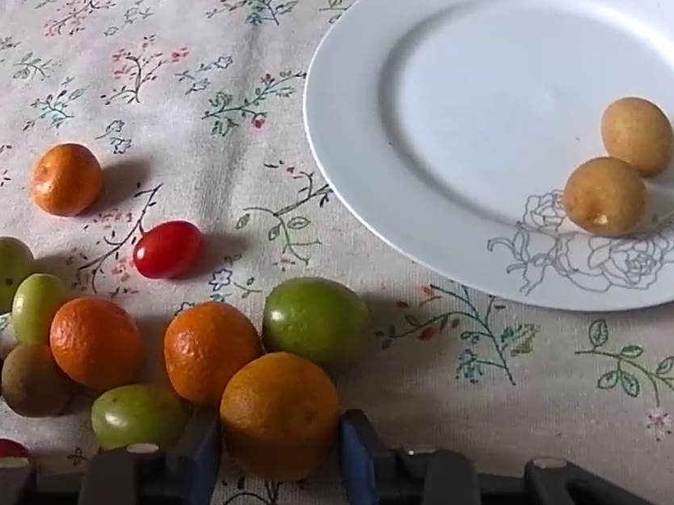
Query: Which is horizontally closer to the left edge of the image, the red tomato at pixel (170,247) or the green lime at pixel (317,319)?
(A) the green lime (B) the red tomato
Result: B
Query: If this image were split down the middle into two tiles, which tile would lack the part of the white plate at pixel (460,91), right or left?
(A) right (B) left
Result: B
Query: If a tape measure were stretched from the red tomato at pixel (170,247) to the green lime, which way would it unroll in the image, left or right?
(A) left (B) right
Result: B
